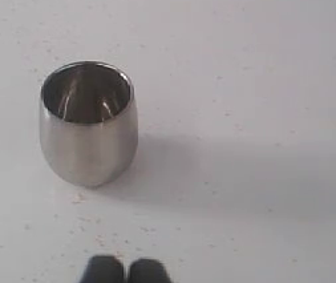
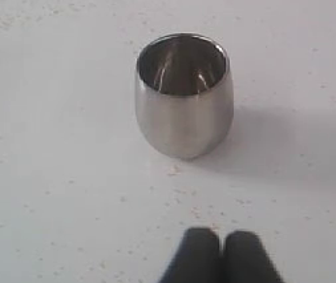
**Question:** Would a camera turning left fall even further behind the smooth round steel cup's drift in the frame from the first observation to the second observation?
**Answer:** Yes.

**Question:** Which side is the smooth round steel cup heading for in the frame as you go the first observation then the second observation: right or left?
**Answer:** Right.

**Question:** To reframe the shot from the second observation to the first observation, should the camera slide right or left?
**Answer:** Right.

